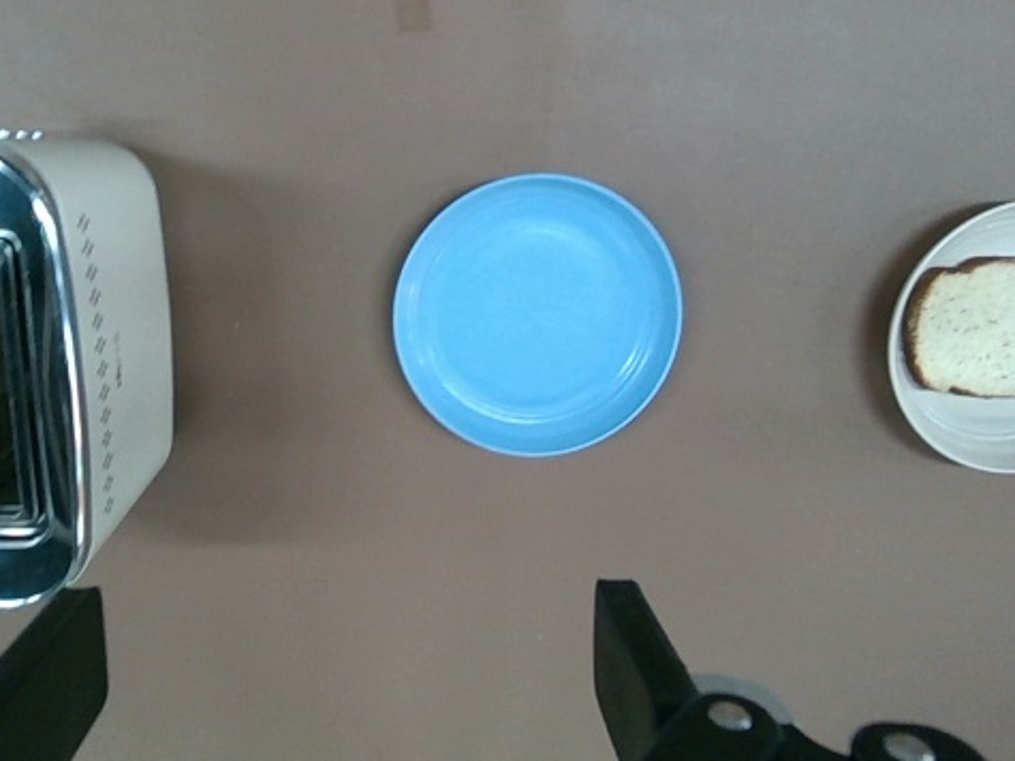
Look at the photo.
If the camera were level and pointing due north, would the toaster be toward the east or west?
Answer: West.
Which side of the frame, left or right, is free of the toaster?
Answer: Right.
